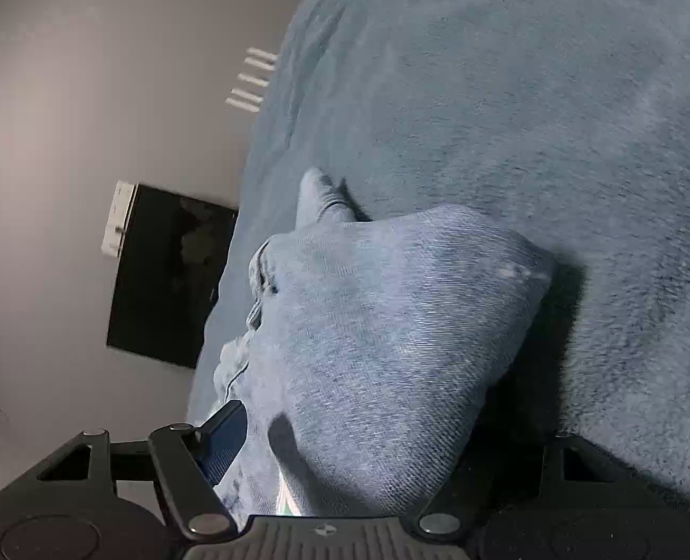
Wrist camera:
Pixel (8,190) lies at roughly 4.4 feet from the camera.
The camera is separated from pixel (91,360) by 5.4 feet.
From where the picture was taken, pixel (9,360) is about 5.0 feet away.
In this image, the depth of pixel (173,171) is roughly 5.0 feet.
Between pixel (173,171) and pixel (107,405), the distance is 4.1 feet.
Pixel (107,405) sits 5.6 feet from the camera.
Pixel (71,348) is at a depth of 5.3 feet.
